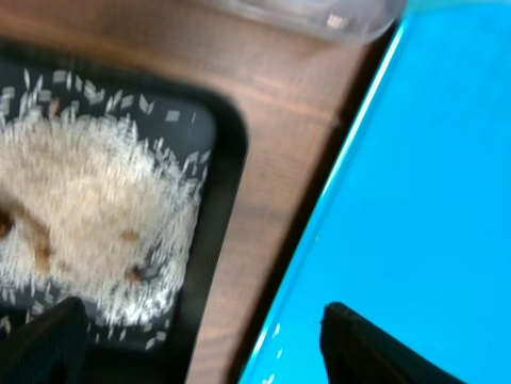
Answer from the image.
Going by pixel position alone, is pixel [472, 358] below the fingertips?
yes
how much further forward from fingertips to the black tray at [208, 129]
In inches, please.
4.7 in
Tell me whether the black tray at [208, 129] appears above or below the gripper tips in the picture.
above
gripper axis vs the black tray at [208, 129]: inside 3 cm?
yes
